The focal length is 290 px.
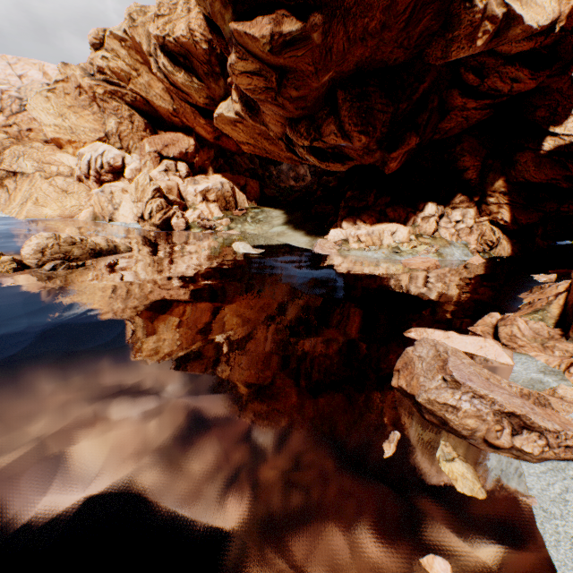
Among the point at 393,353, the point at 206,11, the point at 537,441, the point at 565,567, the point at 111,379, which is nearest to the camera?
the point at 565,567

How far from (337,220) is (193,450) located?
3655cm

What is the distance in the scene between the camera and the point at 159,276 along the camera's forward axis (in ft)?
76.9

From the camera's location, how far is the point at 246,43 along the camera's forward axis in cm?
2289

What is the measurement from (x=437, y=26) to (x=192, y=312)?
1217 inches

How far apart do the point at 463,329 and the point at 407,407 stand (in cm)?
917

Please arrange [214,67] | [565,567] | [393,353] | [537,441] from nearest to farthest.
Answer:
[565,567], [537,441], [393,353], [214,67]

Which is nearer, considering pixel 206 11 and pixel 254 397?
pixel 254 397

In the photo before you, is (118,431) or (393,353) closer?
(118,431)

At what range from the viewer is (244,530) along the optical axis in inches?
254

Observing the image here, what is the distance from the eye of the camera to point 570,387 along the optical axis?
10.8 meters

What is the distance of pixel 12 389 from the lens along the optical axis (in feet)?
33.5

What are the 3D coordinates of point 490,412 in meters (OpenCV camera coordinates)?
(5.94, 3.67, 8.36)

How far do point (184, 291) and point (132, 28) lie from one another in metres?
48.2

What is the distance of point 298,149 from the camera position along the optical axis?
1444 inches

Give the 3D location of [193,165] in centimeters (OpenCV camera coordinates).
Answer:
(-1843, -2412, 5697)

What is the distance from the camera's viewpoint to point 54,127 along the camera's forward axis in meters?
58.5

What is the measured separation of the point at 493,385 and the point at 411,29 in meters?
28.2

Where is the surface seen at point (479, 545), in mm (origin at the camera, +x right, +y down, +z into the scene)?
(4306, 5785, 6395)

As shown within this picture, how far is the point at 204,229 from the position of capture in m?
46.9

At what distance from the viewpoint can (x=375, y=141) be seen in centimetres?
3216

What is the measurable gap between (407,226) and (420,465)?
1422 inches
